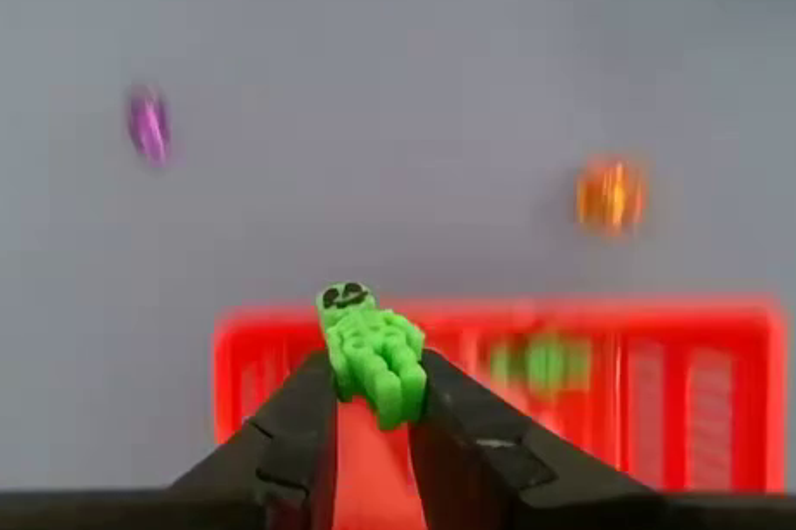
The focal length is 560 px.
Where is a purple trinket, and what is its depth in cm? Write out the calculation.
Pixel: (145, 102)
Edges: (148, 88), (148, 159)
Span in the image = 159 - 88 = 71 px
True span ≈ 2.5 cm
Distance from the camera = focal length · true span / span in the image = 560 · 2.5 / 71 = 19.7 cm
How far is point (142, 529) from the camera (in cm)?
3.4
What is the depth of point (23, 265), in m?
0.203
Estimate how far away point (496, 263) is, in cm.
20.8
